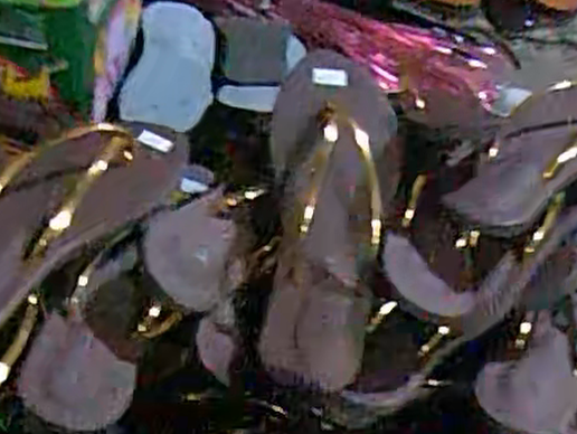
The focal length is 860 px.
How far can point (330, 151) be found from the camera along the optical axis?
630 millimetres

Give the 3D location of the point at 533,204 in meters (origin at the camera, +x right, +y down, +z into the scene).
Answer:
(0.186, -0.010, 0.643)

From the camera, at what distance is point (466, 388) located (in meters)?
0.623

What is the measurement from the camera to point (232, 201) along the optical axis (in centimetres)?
62.9

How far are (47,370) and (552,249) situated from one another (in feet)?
1.264

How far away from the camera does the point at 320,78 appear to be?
25.47 inches

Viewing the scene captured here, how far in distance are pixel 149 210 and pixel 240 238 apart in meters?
0.068

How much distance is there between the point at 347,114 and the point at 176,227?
151mm

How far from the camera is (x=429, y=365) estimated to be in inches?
24.64

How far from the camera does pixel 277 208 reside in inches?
24.66

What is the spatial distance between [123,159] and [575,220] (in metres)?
0.345

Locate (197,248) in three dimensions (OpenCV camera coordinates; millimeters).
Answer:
(-65, 23, 617)

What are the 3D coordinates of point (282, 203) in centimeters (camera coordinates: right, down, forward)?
(-0.4, -1.0, 62.6)

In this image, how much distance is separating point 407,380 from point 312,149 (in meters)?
0.184

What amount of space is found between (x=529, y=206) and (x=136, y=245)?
0.293m

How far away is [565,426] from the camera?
2.022 feet

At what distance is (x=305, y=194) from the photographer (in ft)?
2.064

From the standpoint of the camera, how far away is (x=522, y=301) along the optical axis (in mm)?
646
